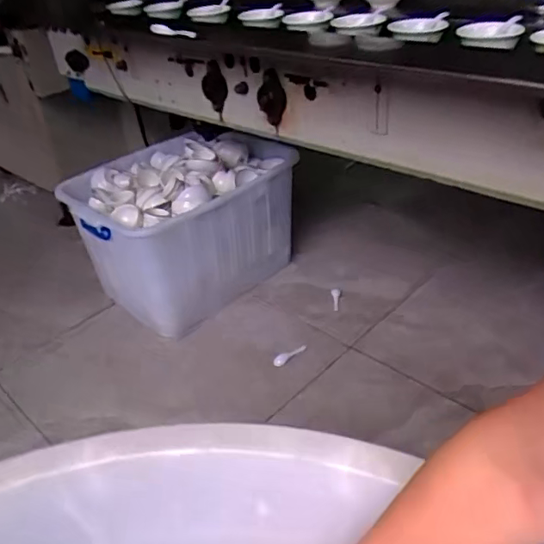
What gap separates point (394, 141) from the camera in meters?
1.01

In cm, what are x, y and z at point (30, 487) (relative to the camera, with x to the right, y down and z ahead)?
(-20.9, 18.7, 46.6)

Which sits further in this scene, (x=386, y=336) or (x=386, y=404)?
(x=386, y=336)

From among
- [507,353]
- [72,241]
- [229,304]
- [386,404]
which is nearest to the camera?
[386,404]

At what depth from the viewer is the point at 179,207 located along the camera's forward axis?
1.47 metres

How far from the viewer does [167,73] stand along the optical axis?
1.37 metres

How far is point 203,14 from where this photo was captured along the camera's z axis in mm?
1297

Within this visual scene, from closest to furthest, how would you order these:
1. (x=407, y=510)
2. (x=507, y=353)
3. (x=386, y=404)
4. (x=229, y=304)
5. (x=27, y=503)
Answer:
(x=407, y=510)
(x=27, y=503)
(x=386, y=404)
(x=507, y=353)
(x=229, y=304)

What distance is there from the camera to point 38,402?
1.52 m

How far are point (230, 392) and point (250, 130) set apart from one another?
0.71 m

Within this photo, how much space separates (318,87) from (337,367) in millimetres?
816

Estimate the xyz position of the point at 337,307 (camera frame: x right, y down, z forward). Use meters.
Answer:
(0.211, 0.114, 1.718)

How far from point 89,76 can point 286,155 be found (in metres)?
0.64

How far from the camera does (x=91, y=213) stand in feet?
5.01

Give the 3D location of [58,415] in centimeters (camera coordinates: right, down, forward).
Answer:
(-58.5, 39.4, 147.6)

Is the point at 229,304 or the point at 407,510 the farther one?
the point at 229,304

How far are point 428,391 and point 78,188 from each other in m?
1.14

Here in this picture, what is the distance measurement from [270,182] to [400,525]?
131.4 cm

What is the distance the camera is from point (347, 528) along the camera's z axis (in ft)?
1.59

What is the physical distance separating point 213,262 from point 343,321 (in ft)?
1.44

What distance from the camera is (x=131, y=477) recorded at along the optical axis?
486 mm

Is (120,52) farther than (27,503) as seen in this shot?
Yes

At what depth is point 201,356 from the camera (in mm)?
1584
